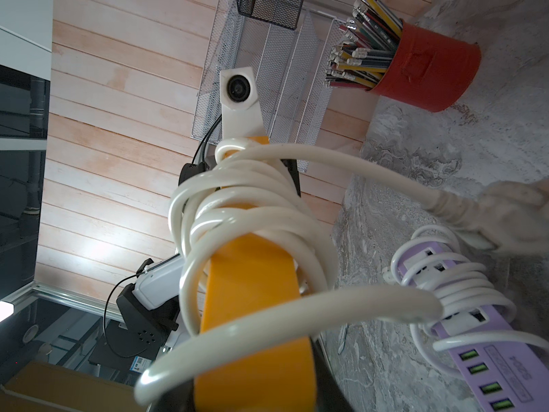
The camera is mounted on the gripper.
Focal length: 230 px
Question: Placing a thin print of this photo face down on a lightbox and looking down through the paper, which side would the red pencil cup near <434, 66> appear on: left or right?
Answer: Left

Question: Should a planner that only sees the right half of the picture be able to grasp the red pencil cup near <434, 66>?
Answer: Yes

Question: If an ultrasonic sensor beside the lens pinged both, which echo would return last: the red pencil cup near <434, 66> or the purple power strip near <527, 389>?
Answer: The red pencil cup

